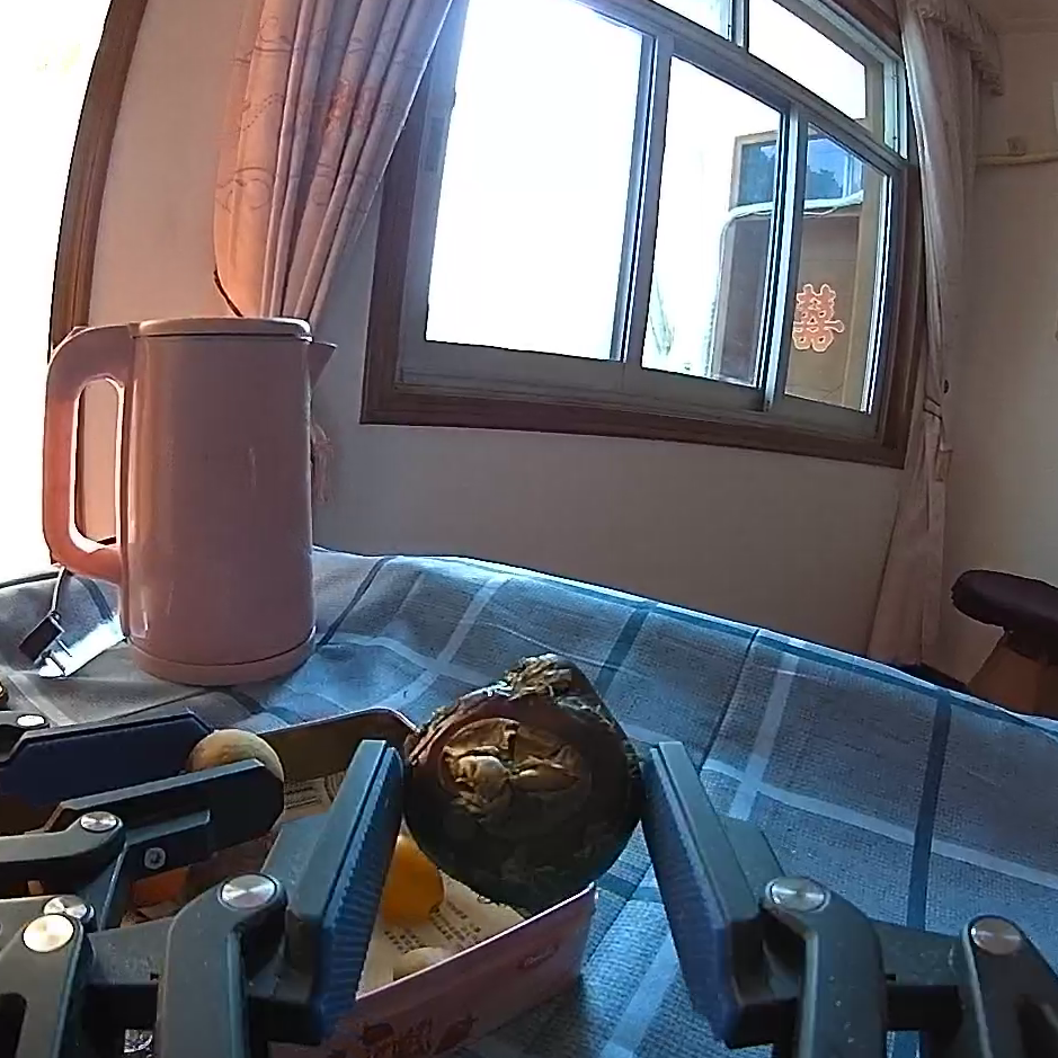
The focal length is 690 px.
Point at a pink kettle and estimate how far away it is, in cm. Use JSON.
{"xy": [211, 553], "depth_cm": 40.1}
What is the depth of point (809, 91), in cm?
148.3
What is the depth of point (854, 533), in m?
2.045
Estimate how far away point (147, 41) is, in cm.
74.1
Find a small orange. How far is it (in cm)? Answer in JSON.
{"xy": [410, 889], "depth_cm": 24.0}
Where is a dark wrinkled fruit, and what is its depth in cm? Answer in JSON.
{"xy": [523, 778], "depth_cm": 10.9}
